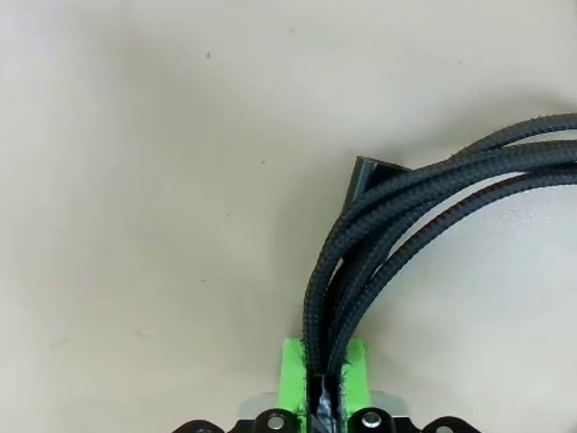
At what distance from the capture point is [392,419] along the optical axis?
0.352ft

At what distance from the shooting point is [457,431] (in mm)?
97

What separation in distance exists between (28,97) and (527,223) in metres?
0.18

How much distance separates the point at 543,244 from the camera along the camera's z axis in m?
0.14

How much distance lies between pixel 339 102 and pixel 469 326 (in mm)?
88

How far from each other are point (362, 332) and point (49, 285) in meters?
0.12

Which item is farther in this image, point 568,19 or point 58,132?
point 58,132

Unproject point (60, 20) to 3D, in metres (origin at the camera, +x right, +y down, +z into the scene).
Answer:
(-0.078, -0.066, 0.140)

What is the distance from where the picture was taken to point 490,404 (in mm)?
162

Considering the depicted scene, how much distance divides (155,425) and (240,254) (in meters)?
0.09

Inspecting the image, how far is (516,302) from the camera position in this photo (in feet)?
0.50

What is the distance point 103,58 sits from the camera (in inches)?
5.61

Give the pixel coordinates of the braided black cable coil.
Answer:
[489,163]

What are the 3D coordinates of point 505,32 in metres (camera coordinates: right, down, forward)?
(0.066, -0.058, 0.130)

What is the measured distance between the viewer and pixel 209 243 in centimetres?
15.5

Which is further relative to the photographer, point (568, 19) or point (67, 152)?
point (67, 152)

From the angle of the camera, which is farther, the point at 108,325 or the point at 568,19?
the point at 108,325

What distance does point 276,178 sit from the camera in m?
0.15
